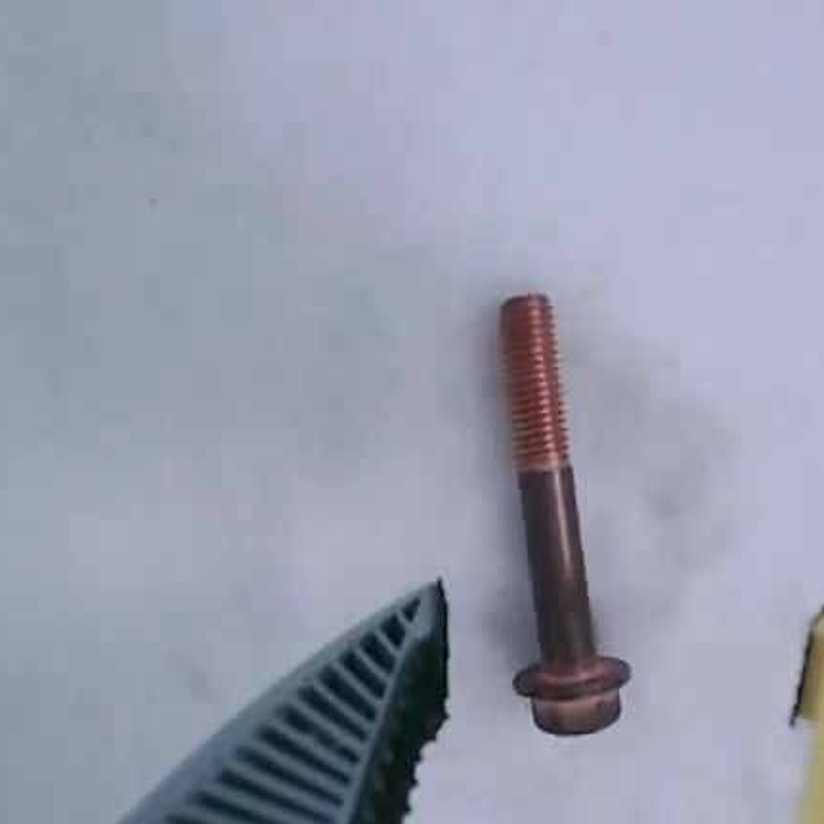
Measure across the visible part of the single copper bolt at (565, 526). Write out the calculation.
Real size ≈ 6.7 cm
Opposite edges: (559, 351), (573, 735)
Size in the image = √((573 − 559)² + (735 − 351)²) = 384 px
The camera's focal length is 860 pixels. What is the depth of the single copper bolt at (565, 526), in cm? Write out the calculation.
Distance = focal length × real size / size in the image = 860 × 6.7 / 384 = 15.0 cm
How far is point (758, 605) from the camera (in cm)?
16.2
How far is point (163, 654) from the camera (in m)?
0.154
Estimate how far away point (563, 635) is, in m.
0.149
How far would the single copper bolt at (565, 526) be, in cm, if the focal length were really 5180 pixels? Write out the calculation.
Distance = focal length × real size / size in the image = 5180 × 6.7 / 384 = 90.4 cm
